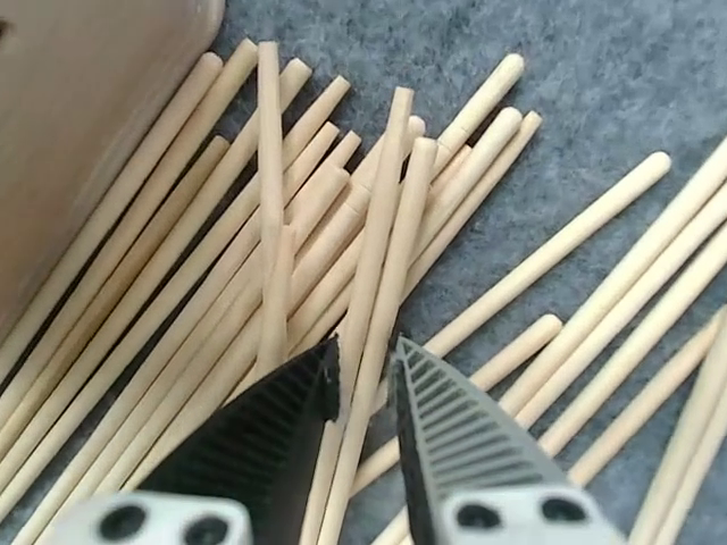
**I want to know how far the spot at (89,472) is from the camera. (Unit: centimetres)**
16.0

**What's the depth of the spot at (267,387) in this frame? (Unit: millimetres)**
110

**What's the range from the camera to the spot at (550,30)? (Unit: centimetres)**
11.8

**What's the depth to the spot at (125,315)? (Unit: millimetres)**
144

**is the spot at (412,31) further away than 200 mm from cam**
No

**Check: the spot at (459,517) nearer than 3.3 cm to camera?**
No

